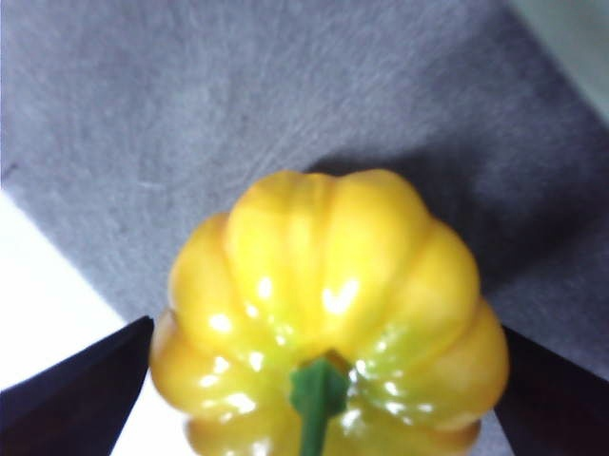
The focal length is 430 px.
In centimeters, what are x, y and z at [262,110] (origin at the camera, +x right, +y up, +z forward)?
(-1.5, 3.4, 12.7)

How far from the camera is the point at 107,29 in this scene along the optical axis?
13.0 cm

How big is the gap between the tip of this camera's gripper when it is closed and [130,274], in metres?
0.068

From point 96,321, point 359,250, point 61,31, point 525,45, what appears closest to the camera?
point 359,250

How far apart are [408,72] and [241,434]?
99mm

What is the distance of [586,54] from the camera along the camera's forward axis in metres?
0.111

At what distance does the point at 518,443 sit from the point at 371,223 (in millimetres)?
65

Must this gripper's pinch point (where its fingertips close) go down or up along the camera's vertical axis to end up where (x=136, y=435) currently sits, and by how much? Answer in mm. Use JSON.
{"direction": "down", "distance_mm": 48}

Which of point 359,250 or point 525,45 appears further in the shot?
point 525,45

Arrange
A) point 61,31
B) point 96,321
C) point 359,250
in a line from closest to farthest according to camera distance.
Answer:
point 359,250 < point 61,31 < point 96,321

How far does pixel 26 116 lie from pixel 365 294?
0.424 feet

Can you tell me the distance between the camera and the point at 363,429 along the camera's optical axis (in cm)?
8.4

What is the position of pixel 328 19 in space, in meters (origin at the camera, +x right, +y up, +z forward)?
(0.005, 0.057, 0.119)

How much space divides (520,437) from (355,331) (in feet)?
0.172

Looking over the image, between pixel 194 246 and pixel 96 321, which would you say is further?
pixel 96 321

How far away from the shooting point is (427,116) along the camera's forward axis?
0.393ft

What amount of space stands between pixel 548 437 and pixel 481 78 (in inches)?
3.45

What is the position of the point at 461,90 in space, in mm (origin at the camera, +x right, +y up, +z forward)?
(40, 37, 117)

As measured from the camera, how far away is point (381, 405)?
0.273 feet

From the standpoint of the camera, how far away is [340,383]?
0.260 ft

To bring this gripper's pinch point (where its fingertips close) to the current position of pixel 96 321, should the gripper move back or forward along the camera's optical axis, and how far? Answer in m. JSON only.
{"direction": "forward", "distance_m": 0.030}

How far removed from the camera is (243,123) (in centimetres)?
12.9

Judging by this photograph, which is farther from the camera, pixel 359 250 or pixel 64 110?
pixel 64 110

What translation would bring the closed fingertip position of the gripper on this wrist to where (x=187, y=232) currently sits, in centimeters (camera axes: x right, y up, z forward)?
(-4.1, 2.8, 1.6)

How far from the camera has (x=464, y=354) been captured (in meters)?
0.083

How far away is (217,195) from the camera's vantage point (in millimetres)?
135

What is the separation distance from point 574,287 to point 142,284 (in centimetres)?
13.4
